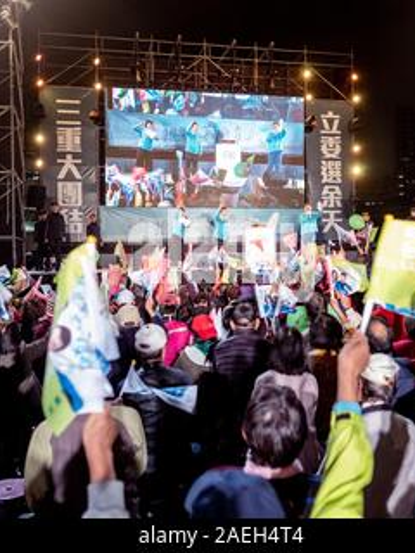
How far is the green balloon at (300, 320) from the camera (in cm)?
584.8
